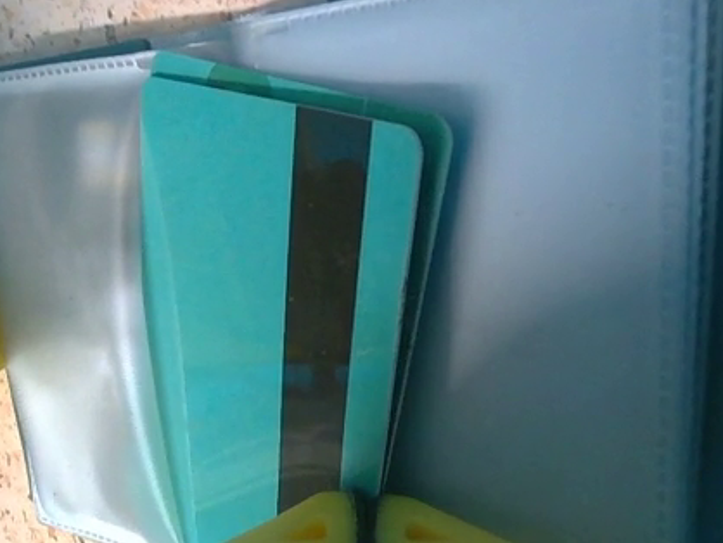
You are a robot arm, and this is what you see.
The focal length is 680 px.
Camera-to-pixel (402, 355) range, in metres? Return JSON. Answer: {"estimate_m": 0.094}
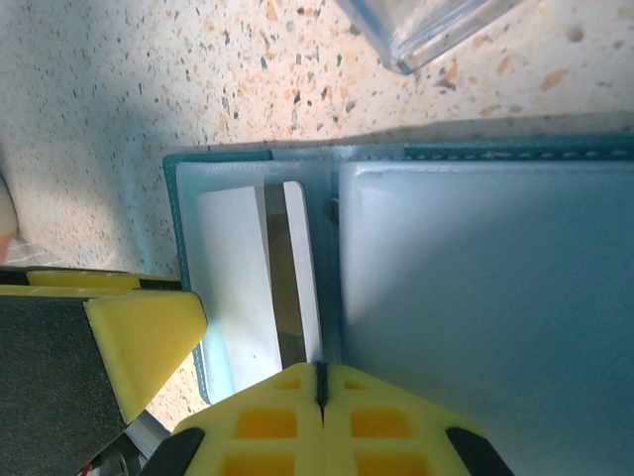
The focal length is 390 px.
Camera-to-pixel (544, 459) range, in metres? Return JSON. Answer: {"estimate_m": 0.069}
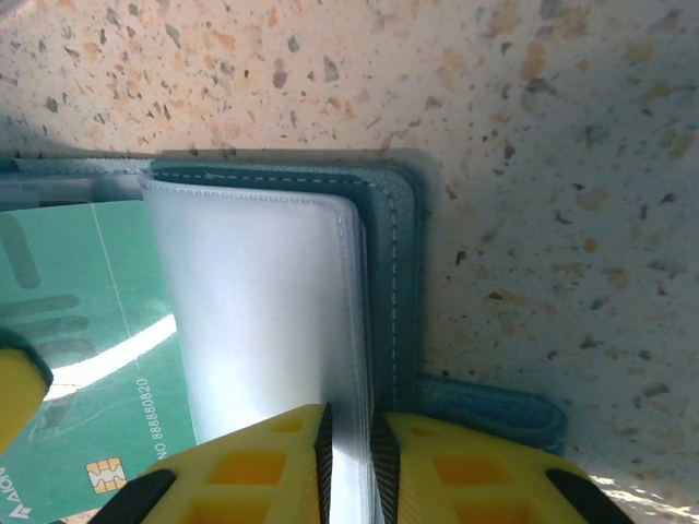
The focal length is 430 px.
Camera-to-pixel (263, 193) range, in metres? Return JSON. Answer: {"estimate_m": 0.078}
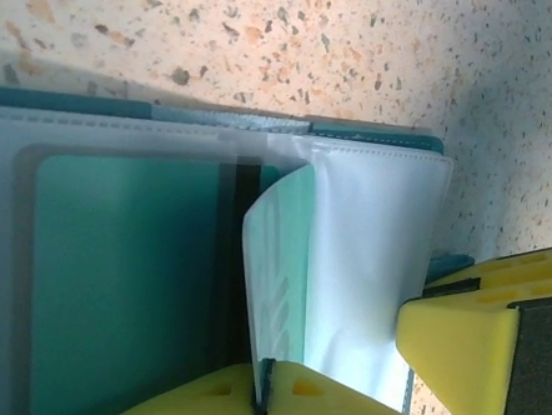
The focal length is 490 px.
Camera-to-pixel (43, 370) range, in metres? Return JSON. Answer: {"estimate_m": 0.079}
